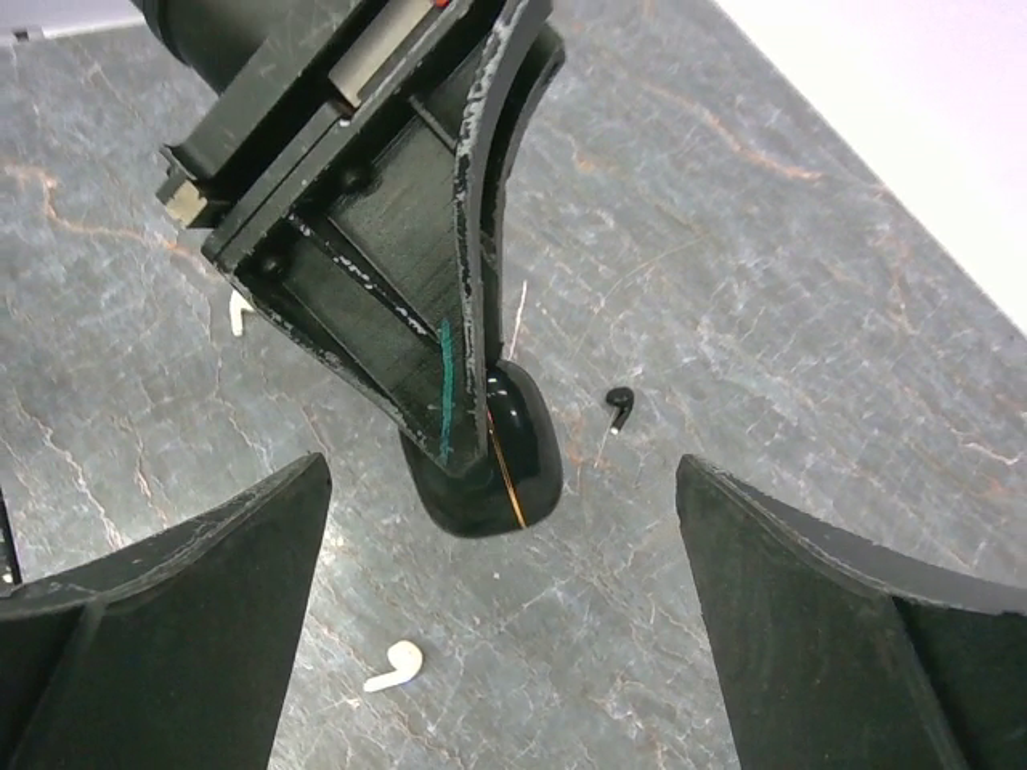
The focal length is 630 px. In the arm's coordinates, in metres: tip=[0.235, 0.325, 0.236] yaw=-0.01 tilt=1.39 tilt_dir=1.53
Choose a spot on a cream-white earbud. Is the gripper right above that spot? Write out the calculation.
Cream-white earbud: at (405, 653)
Going straight down, the gripper lands at: (484, 515)
Error right in the image ≈ -0.016 m
Error up in the image ≈ -0.015 m
Image right, in the arm's axes = (cos(yaw), sin(yaw)) = (cos(-0.01), sin(-0.01)) = (1.000, -0.010)
Image up, in the arm's axes = (-sin(yaw), cos(yaw)) = (0.010, 1.000)
Move = error right * image right + error up * image up = -0.016 * (1.000, -0.010) + (-0.015) * (0.010, 1.000) = (-0.016, -0.015) m
New position = tip + move = (0.235, 0.325) + (-0.016, -0.015) = (0.219, 0.310) m
Length of the move = sqrt((-0.016)^2 + (-0.015)^2) = 0.022 m
Lined up (within 0.02 m)? 0.022 >= 0.02, so no
